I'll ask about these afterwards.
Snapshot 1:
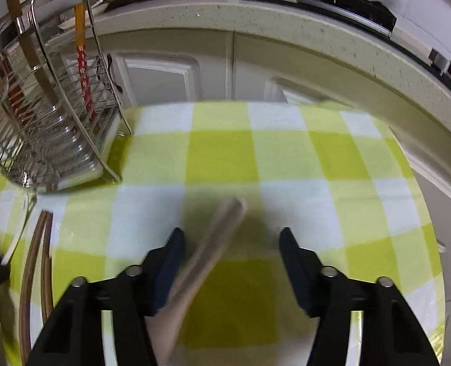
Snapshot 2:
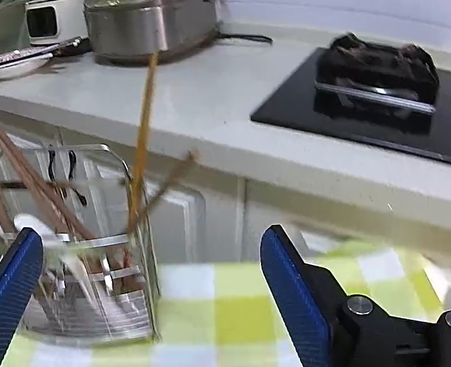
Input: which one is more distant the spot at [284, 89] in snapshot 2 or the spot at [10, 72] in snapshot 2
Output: That would be the spot at [10, 72] in snapshot 2.
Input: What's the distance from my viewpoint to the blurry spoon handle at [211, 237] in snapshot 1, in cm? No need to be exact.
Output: It's roughly 13 centimeters from the lens.
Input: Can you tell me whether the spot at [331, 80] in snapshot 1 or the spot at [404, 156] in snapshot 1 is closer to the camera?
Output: The spot at [404, 156] in snapshot 1 is nearer the lens.
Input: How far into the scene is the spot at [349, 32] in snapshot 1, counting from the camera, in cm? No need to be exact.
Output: That's 13 centimeters.
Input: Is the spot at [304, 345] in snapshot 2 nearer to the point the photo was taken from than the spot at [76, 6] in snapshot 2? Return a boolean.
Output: True
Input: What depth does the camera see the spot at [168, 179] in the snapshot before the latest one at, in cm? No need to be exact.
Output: 15 centimeters from the camera.
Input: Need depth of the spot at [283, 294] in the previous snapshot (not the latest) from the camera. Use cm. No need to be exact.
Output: Estimated at 11 centimeters.
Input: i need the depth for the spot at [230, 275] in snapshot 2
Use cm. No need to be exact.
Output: The depth is 38 centimeters.
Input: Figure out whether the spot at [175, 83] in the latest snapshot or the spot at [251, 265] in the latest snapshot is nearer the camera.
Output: Going with the spot at [251, 265] in the latest snapshot.
